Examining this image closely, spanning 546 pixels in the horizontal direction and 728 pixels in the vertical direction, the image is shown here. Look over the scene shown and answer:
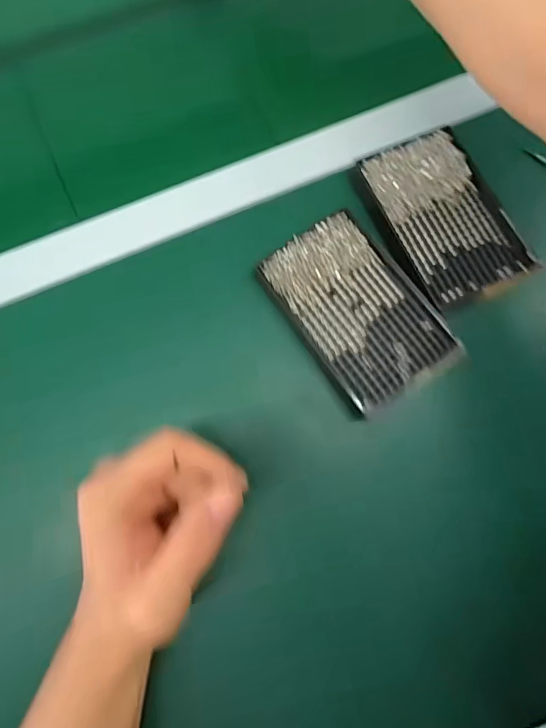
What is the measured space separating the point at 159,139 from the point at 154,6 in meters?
0.143

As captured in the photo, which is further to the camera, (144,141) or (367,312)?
(144,141)

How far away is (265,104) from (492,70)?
319 mm

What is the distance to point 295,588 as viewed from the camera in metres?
0.389

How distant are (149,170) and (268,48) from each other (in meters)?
0.200

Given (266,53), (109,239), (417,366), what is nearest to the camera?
(417,366)

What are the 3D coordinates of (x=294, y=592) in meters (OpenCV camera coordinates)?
(0.014, 0.163, 0.388)

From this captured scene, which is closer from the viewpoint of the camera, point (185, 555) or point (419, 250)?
point (185, 555)

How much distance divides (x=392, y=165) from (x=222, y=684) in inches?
15.42

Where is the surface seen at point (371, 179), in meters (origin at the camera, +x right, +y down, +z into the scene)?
(0.078, -0.149, 0.357)

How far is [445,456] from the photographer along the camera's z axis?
37.8 cm

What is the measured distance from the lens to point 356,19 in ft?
1.485

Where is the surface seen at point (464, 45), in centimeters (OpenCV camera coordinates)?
(12.4, -20.7, 27.9)

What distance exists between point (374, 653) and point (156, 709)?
149 millimetres

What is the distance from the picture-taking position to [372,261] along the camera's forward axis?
35.6cm

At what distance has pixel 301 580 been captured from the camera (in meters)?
0.391

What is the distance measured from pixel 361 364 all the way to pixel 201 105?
1.269ft

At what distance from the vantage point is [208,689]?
0.354 metres

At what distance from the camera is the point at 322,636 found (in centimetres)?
37.9

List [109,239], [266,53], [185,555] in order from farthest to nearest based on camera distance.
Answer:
[266,53]
[109,239]
[185,555]

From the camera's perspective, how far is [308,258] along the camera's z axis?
350 millimetres

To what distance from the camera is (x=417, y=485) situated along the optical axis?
38.6 centimetres
